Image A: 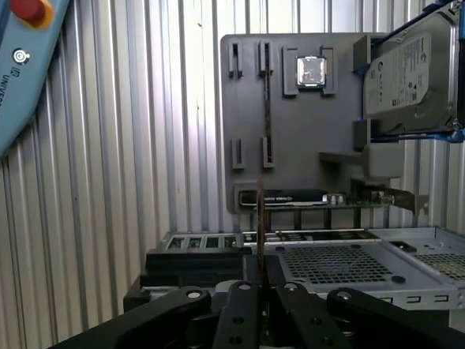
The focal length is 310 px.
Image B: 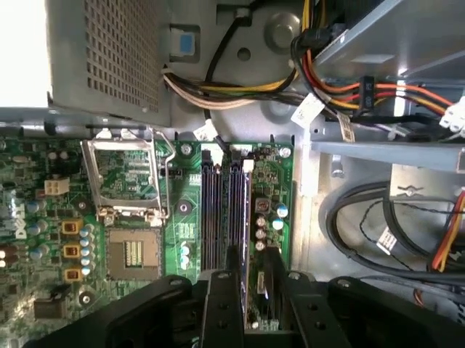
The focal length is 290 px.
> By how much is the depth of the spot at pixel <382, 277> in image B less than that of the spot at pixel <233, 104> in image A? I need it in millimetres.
152
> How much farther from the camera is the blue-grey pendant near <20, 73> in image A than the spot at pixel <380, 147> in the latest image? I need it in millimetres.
222
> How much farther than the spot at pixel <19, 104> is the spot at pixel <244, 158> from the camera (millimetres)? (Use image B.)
144
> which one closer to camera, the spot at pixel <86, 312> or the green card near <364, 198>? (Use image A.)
green card near <364, 198>
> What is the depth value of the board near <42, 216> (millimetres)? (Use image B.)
210
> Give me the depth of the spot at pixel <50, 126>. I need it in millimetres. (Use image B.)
209
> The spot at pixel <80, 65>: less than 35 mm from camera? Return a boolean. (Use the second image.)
False
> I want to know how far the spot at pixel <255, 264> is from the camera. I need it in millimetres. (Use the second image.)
212
